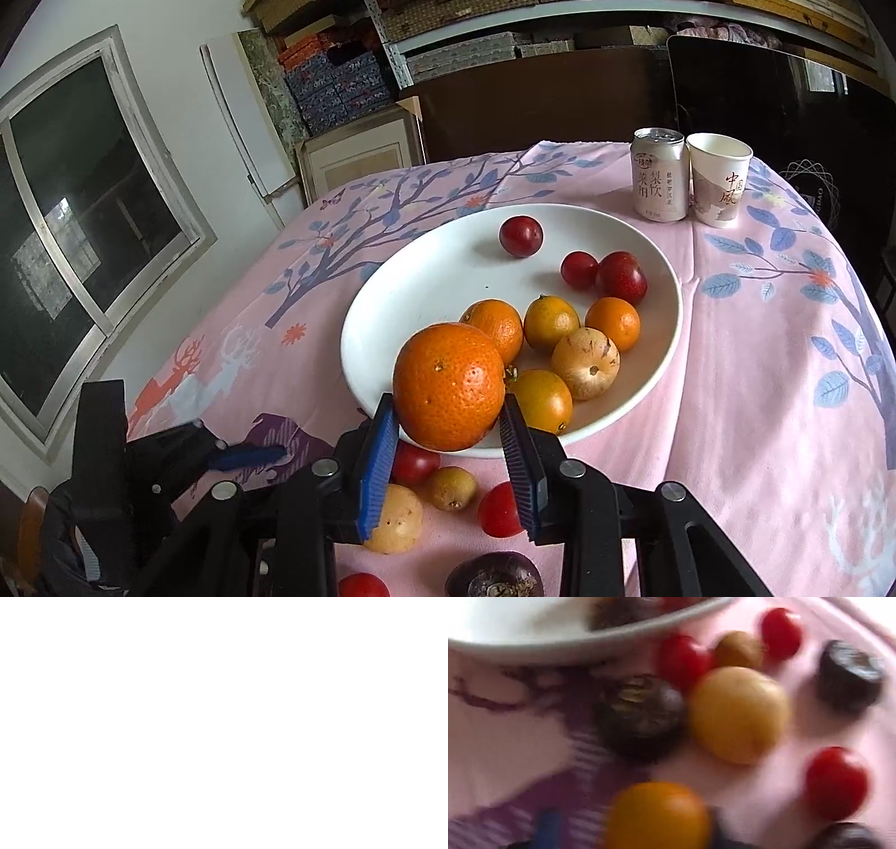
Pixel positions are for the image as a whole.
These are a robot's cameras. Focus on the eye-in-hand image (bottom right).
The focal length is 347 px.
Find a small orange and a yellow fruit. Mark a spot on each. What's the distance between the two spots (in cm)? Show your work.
Small orange: at (656, 840), depth ≈ 9.5 cm
Yellow fruit: at (737, 714), depth ≈ 12.7 cm
Offset across the image ≈ 5.0 cm
Depth offset = 12.7 - 9.5 = 3.2 cm
Distance = sqrt(offset across the image^2 + depth offset^2) = sqrt(5.0^2 + 3.2^2) = 5.9 cm
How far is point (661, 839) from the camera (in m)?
0.095
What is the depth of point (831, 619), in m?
0.199
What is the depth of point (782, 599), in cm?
21.8
